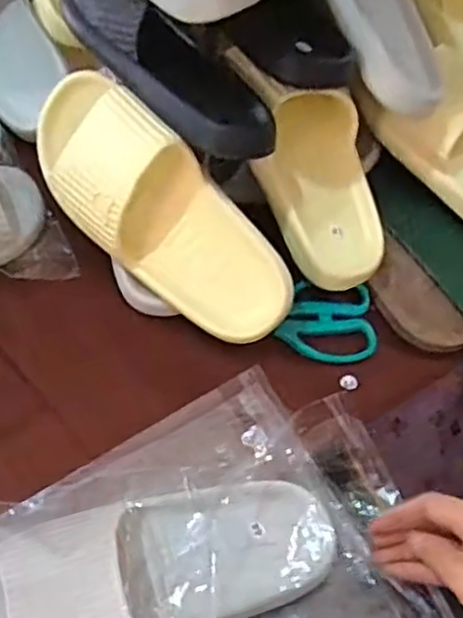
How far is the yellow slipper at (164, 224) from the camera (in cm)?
55.5
